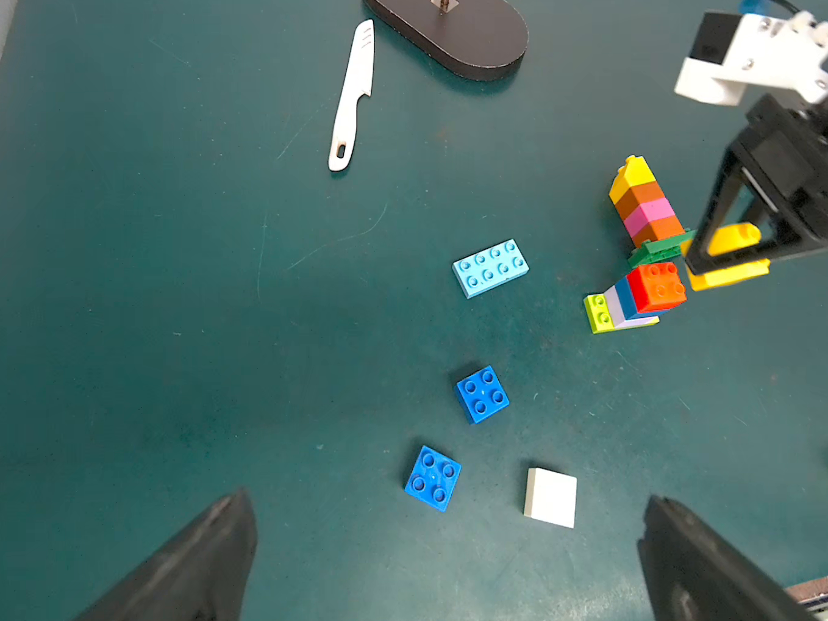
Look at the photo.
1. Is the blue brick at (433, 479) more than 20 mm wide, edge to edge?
yes
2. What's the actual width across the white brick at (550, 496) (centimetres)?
3.7 cm
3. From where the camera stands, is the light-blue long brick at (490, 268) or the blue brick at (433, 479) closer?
the blue brick
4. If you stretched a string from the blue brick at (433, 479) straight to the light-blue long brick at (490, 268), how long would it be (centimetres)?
17.0 cm
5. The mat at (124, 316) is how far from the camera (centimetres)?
32.0 cm
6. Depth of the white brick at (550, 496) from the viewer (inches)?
11.8 in
